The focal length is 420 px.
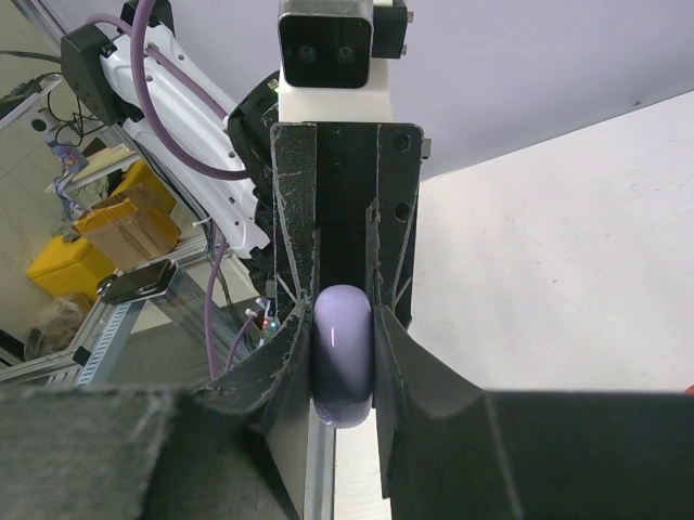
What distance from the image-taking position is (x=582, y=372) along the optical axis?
0.401 metres

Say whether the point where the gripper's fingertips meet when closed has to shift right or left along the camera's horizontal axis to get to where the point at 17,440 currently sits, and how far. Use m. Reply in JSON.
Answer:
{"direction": "left", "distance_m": 0.024}

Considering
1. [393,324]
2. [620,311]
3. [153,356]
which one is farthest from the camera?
[153,356]

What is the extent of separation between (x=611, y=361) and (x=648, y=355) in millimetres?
32

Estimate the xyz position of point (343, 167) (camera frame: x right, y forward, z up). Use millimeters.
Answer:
(-3, 207, 47)

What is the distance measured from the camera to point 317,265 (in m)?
0.181

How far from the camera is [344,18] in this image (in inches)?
7.02

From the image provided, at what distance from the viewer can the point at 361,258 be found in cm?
21.8

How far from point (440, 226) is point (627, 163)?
0.869 ft

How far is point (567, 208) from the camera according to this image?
55.7cm

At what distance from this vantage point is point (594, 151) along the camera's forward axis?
0.616 meters

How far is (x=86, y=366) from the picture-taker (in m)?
0.740

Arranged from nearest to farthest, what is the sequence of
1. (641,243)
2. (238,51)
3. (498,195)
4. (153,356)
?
1. (641,243)
2. (498,195)
3. (238,51)
4. (153,356)

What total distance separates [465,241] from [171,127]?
1.305 ft

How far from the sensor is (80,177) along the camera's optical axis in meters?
1.980

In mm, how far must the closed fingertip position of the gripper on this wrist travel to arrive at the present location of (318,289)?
31

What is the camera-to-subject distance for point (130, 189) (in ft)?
2.894

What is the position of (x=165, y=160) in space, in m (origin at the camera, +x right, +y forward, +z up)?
(-0.194, 0.445, 0.108)

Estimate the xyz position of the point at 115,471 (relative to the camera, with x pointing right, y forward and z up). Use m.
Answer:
(-0.017, 0.030, -0.015)

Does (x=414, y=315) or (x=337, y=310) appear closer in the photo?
(x=337, y=310)

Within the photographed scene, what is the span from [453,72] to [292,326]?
0.697 m

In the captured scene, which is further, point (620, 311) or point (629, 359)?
point (620, 311)

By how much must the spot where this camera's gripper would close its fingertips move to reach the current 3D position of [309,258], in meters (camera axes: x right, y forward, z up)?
(-0.015, 0.032, 0.020)

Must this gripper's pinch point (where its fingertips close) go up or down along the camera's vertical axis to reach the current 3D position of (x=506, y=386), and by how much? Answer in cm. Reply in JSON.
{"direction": "down", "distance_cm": 10.6}

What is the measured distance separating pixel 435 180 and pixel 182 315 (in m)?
0.541

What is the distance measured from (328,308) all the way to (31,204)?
304.8cm

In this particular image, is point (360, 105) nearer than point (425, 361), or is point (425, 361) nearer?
point (425, 361)
